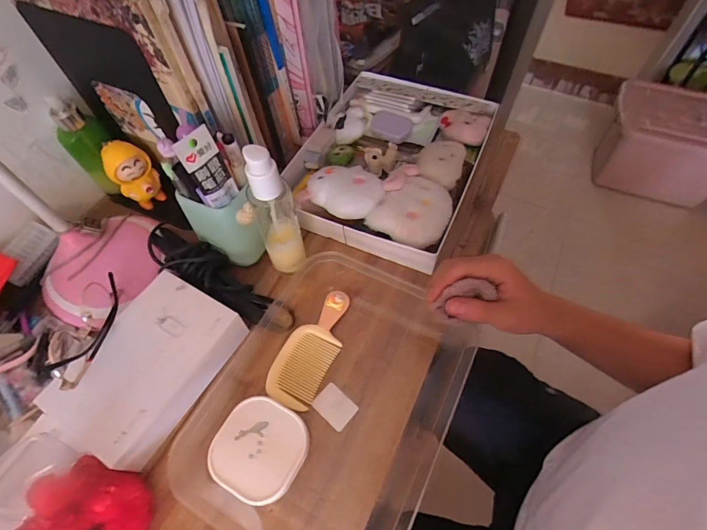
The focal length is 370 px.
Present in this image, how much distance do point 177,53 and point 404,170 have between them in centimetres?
26.7

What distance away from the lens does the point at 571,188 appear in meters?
1.531

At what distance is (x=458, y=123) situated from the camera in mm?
538

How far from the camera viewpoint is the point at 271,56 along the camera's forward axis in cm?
45.1

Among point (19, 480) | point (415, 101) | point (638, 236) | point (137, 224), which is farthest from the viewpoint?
point (638, 236)

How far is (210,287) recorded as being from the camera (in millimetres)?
408

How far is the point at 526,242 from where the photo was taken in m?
1.635

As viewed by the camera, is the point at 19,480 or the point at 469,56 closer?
the point at 19,480

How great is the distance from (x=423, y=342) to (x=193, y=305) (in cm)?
24.7

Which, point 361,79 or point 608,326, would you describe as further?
point 361,79

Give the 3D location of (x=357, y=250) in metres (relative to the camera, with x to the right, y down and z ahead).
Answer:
(0.006, -0.019, 0.476)

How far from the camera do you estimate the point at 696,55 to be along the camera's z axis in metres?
1.575

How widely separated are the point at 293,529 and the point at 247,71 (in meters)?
0.465

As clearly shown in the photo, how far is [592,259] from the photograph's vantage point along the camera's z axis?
169.3 centimetres

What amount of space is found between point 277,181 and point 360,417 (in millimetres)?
244

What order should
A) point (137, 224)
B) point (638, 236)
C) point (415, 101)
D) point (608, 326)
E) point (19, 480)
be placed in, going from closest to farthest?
point (19, 480) < point (608, 326) < point (137, 224) < point (415, 101) < point (638, 236)

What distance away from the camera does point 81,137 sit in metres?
0.463

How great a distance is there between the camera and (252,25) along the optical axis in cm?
40.4

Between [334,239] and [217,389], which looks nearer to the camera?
[217,389]

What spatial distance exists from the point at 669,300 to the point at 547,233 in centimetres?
67.8

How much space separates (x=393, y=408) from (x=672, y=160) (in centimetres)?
161.6

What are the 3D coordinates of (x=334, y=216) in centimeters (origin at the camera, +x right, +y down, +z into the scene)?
(-2.3, -5.9, 45.1)

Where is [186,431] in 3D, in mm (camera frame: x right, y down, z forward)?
(-156, 156, 349)
